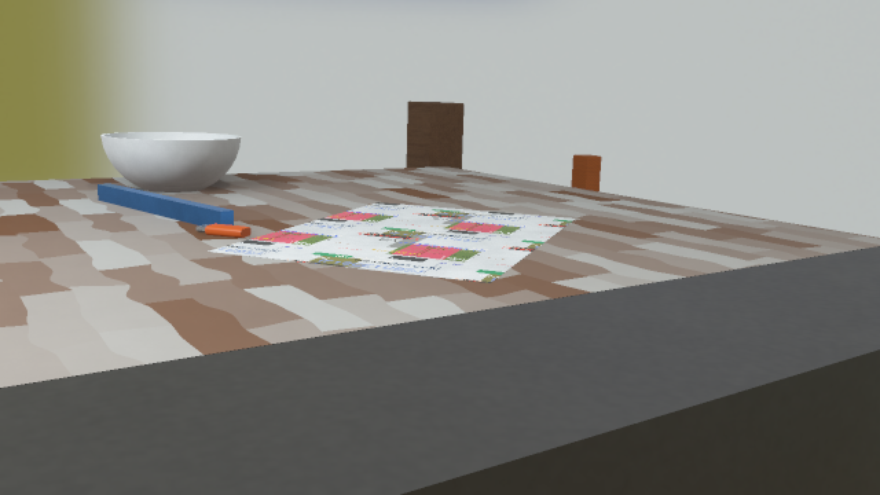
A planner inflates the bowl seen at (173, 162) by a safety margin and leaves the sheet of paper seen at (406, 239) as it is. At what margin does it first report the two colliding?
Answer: 176 millimeters
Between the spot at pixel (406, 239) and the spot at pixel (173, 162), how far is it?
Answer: 329 millimeters
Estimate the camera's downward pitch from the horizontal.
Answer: 11 deg
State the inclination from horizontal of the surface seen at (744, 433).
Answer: 90 deg
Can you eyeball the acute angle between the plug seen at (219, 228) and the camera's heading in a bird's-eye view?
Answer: 72 deg
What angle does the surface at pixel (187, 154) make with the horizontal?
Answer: 74 deg
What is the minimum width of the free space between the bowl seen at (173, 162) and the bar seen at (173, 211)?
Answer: 41 millimeters
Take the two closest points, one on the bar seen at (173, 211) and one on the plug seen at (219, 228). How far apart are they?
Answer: 6 millimeters
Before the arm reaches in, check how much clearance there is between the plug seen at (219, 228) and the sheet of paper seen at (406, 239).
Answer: 8 millimeters
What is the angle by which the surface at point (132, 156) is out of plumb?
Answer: 19 deg
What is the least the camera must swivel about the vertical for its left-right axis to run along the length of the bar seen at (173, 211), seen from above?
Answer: 43 deg
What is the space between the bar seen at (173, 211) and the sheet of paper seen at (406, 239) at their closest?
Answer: 35 millimeters
